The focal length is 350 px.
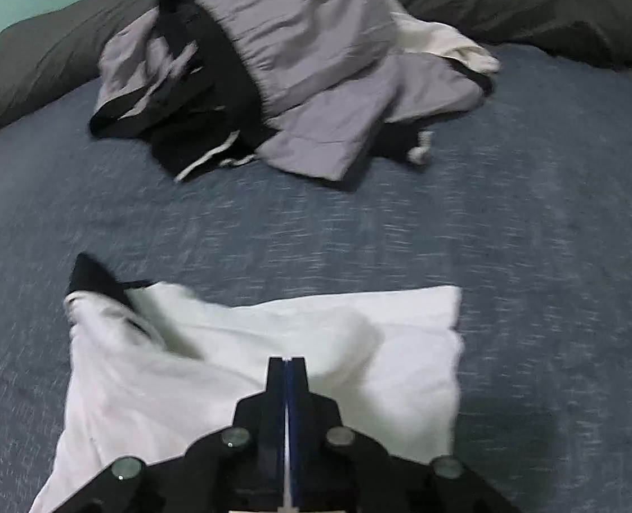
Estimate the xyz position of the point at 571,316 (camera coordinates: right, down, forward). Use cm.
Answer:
(17.5, 3.7, 18.5)

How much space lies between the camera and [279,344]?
0.183 meters

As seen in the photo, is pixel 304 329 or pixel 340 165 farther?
pixel 340 165

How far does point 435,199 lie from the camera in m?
0.259

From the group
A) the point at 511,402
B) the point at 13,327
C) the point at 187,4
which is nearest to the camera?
the point at 511,402

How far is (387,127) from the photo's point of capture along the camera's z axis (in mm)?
292

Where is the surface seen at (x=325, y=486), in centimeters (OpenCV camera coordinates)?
(0.3, 5.0, 6.4)

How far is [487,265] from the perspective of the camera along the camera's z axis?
0.218 m

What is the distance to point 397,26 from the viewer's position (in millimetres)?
366

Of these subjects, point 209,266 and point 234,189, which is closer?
point 209,266

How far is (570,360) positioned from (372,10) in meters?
0.397

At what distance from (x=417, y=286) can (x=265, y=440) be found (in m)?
0.162

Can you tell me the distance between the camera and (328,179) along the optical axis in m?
0.282

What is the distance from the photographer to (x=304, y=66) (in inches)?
12.00

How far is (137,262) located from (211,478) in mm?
236

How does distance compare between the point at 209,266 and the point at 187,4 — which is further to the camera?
the point at 187,4

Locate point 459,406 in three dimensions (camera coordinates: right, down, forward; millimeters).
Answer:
(80, 79, 164)

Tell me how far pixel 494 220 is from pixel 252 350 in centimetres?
20.0

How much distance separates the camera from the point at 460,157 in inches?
11.18

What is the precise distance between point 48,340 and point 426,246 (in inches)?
12.07

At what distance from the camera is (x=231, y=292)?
23.0 centimetres

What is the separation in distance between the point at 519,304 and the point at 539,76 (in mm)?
401

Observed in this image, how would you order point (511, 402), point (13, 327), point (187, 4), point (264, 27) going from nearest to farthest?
1. point (511, 402)
2. point (13, 327)
3. point (264, 27)
4. point (187, 4)
